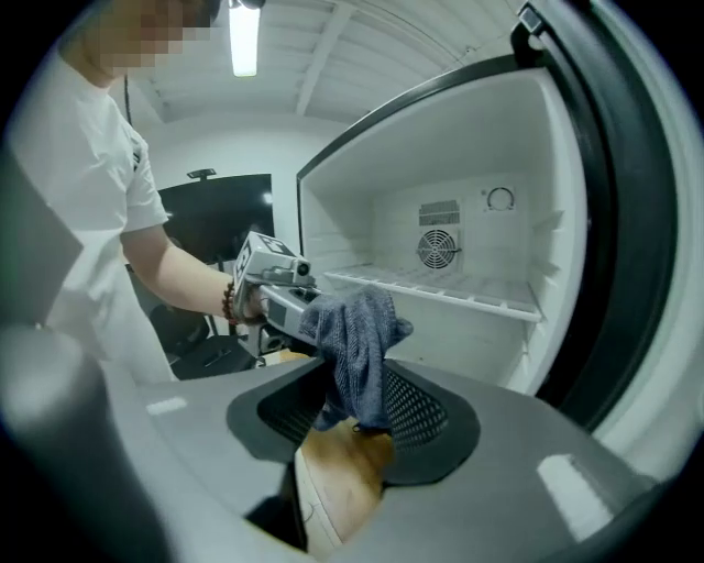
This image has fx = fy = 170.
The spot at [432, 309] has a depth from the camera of 36.1 centimetres.
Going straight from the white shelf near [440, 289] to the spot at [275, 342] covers 22.0 centimetres.
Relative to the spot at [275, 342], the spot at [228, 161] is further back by 109.5 centimetres.
